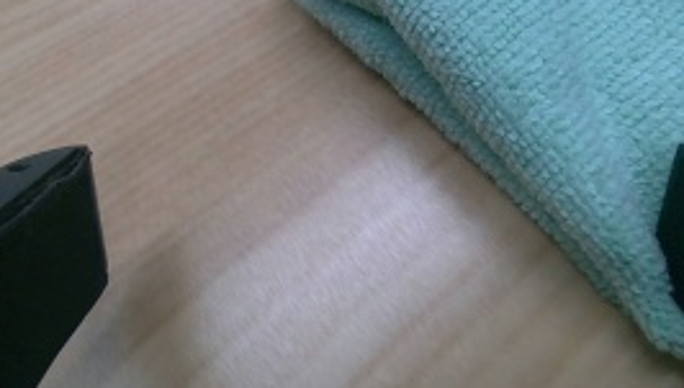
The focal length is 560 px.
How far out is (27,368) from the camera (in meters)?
0.07

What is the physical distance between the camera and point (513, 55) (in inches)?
3.45

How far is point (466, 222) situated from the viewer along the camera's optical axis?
106mm

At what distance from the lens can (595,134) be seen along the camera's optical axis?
0.09 meters

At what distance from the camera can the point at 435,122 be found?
0.11 m

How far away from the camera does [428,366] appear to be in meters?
0.10

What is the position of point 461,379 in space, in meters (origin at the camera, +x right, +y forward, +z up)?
(0.020, 0.095, -0.031)

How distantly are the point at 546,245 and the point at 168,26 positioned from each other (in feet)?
0.31

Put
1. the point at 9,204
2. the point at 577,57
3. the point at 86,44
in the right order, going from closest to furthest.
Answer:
the point at 9,204
the point at 577,57
the point at 86,44

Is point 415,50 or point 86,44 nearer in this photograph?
point 415,50

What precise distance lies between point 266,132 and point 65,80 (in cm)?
4.9

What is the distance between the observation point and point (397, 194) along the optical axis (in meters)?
0.11

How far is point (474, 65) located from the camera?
0.09m

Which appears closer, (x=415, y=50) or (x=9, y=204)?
(x=9, y=204)

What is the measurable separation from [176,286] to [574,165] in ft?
0.24

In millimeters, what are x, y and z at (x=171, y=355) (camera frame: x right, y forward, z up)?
(-30, 100, -29)

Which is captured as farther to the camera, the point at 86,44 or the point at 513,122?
the point at 86,44

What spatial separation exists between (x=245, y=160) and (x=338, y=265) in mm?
29

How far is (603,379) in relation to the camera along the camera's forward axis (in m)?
0.09

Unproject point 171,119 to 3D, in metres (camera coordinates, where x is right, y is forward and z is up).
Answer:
(-0.037, 0.119, 0.016)

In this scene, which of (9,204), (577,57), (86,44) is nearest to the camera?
(9,204)

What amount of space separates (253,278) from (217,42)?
0.06 m
